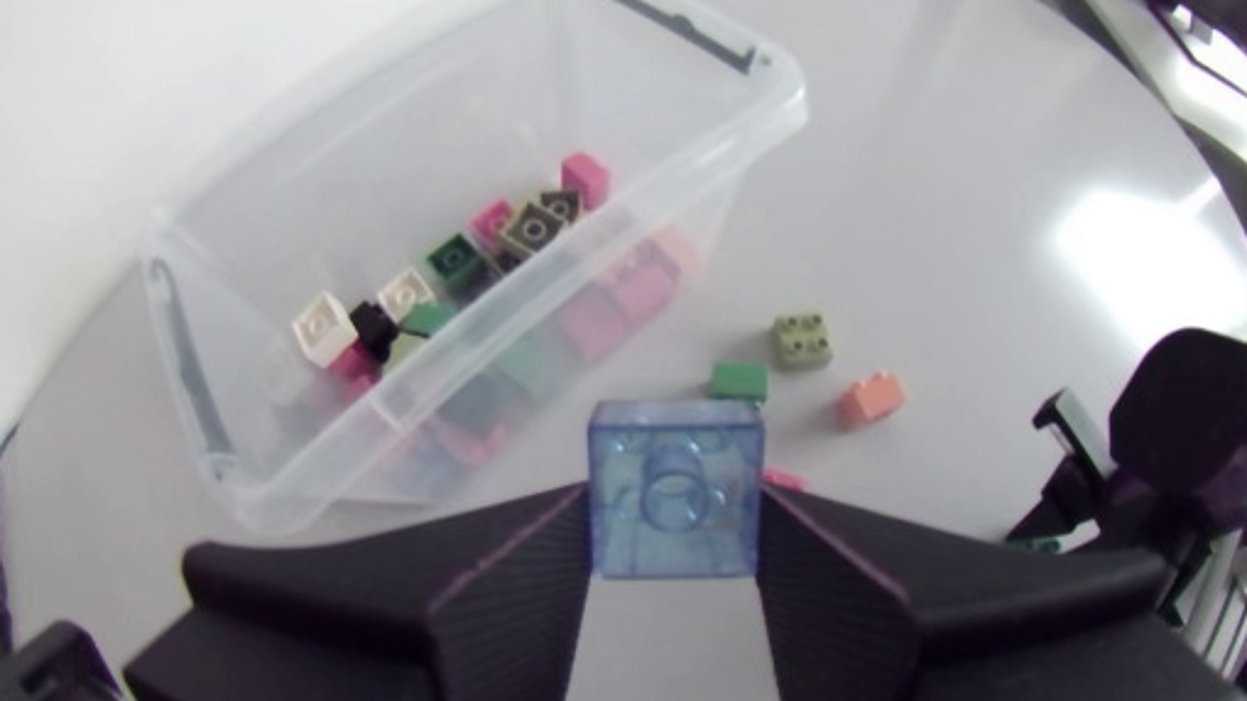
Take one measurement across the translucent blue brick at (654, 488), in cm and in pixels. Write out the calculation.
True size: about 2.9 cm
Opposite edges: (589, 488), (758, 488)
Size in the image = 758 - 589 = 169 px
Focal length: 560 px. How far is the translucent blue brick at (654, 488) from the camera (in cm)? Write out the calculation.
Depth = focal length * true size / size in the image = 560 * 2.9 / 169 = 9.6 cm
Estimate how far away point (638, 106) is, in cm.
30.8
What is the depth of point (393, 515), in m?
0.298
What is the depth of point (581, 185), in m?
0.363
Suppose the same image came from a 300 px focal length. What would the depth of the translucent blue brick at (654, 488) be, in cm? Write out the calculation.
Depth = focal length * true size / size in the image = 300 * 2.9 / 169 = 5.1 cm
